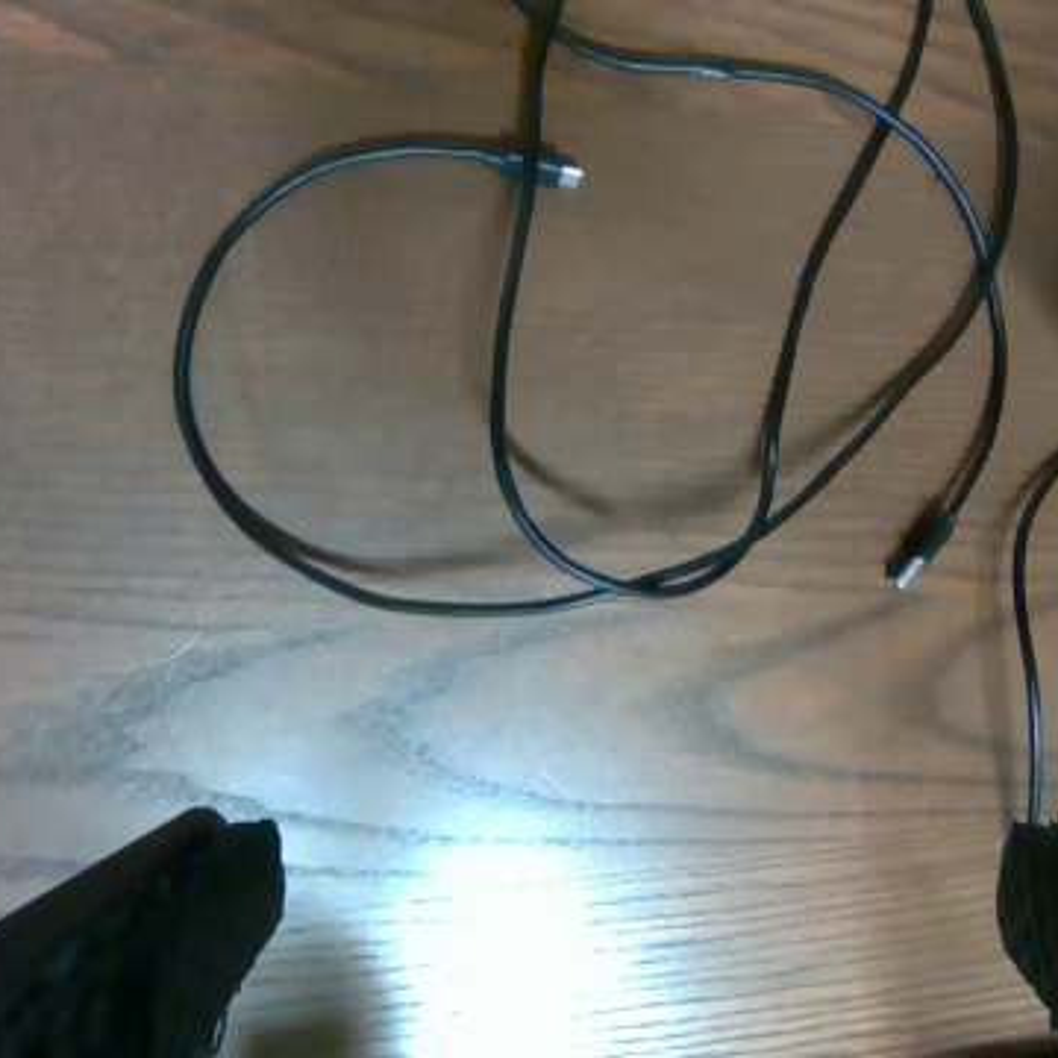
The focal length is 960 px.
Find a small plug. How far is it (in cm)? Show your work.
Location: (930, 533)
Endpoints: (891, 583), (946, 514)
Size in the image = sqrt((946 - 891)**2 + (583 - 514)**2) = 88 px
Real size ~ 3.5 cm
Distance = focal length * real size / size in the image = 960 * 3.5 / 88 = 38.2 cm
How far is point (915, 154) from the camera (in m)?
0.367
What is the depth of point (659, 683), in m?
0.355
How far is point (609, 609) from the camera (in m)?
0.348
